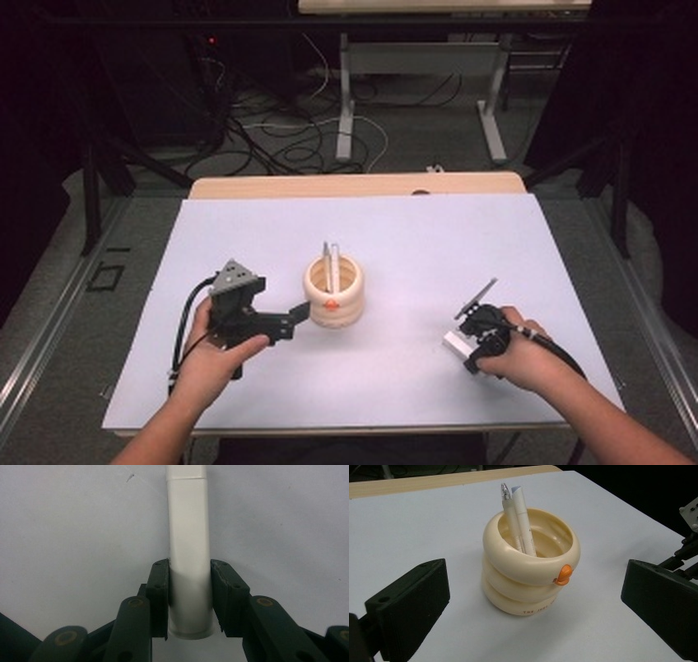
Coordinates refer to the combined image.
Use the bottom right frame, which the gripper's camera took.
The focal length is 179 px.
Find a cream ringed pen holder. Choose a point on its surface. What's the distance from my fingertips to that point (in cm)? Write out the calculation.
Where the fingertips would meet: pixel (539, 566), depth ≈ 11.2 cm
Cream ringed pen holder: pixel (530, 563), depth ≈ 15.4 cm
Ahead = object depth - fingertip depth = 15.4 - 11.2 = 4.2 cm
Right of the fingertips ≈ -0.4 cm
Down from the fingertips ≈ -0.2 cm
Distance = √(ahead² + right² + down²) = √(4.2² + (-0.4)² + (-0.2)²) = 4.2 cm
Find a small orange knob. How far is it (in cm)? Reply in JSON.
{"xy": [563, 575], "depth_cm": 16.1}
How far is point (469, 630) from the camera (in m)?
0.198
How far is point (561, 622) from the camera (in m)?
0.228
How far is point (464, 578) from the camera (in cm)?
24.1
